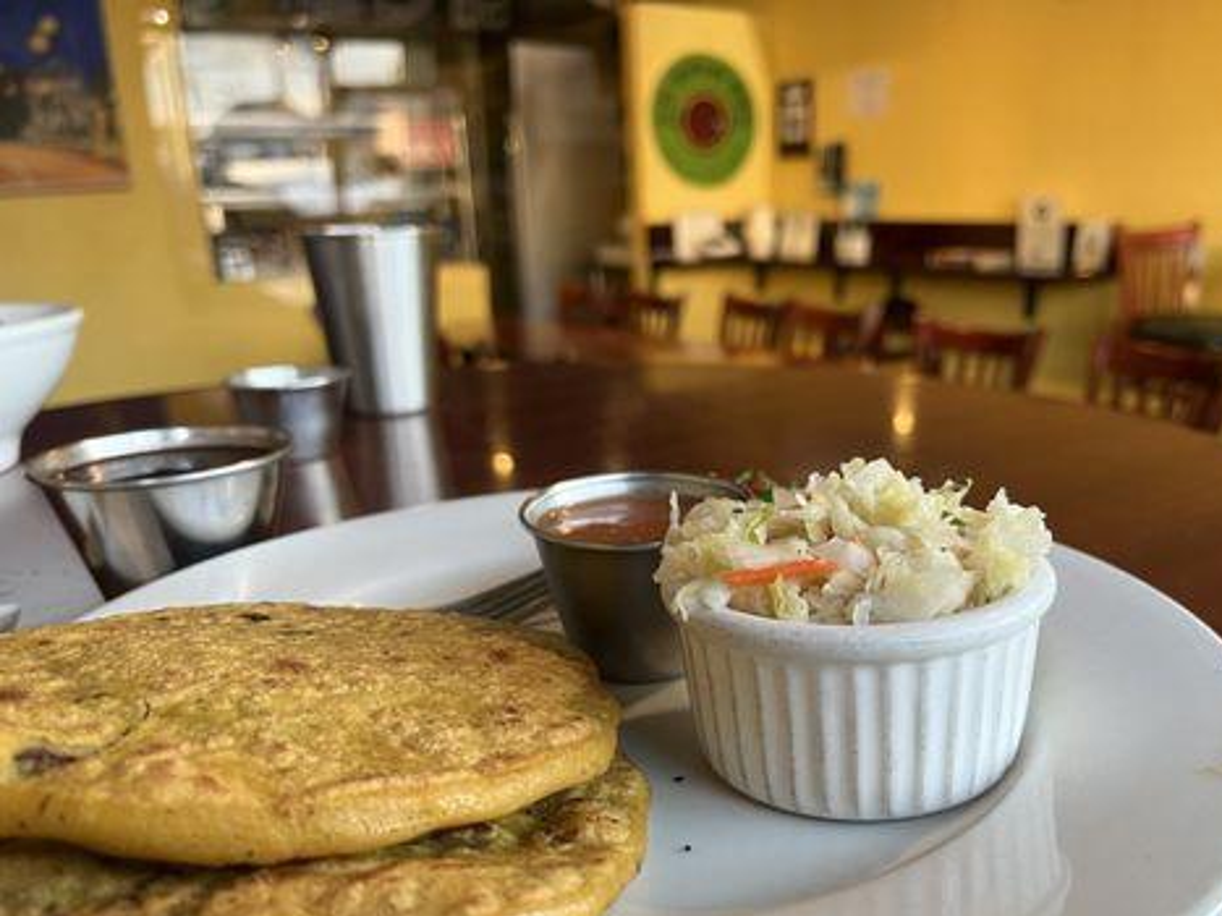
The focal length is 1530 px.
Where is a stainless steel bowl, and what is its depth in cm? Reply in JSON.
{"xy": [163, 498], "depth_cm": 41.8}
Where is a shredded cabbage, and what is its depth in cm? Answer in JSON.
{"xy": [854, 548], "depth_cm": 34.7}
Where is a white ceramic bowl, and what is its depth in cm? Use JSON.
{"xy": [864, 705], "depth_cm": 33.2}
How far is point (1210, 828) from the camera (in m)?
0.310
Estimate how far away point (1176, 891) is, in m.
0.297
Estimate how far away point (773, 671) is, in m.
0.334
